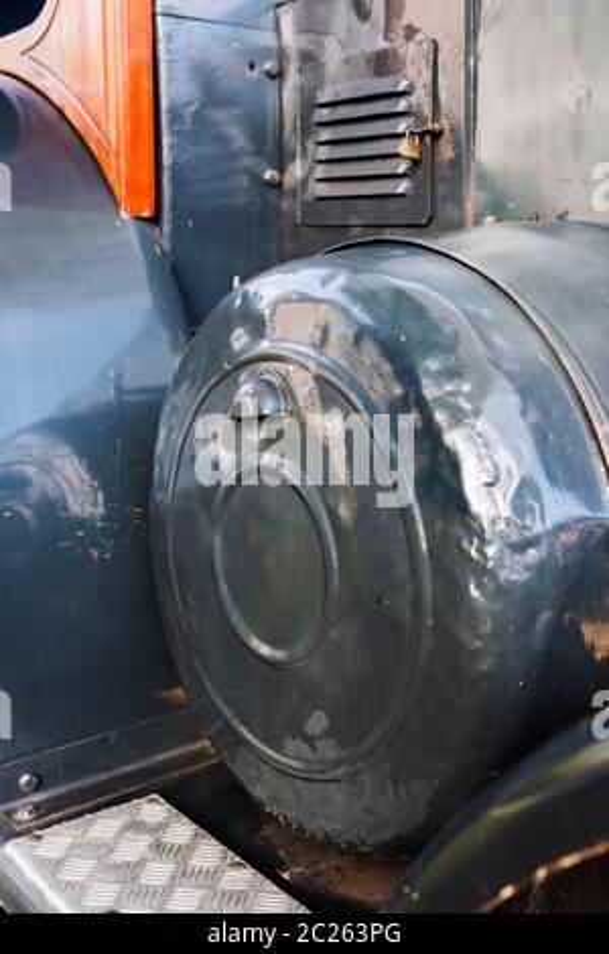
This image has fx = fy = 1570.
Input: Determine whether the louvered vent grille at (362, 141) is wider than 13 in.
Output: No
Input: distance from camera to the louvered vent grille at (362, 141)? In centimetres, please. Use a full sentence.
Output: The louvered vent grille at (362, 141) lies at roughly 230.4 cm from the camera.
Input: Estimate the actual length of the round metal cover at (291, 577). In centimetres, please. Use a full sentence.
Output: The length of the round metal cover at (291, 577) is about 49.2 cm.
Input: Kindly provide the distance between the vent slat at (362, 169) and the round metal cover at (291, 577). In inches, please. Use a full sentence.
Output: The distance separating the vent slat at (362, 169) and the round metal cover at (291, 577) is roughly 28.9 in.
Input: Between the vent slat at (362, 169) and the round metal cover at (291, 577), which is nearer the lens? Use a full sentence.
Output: In the comparison between the round metal cover at (291, 577) and the vent slat at (362, 169), the closer to the camera is the round metal cover.
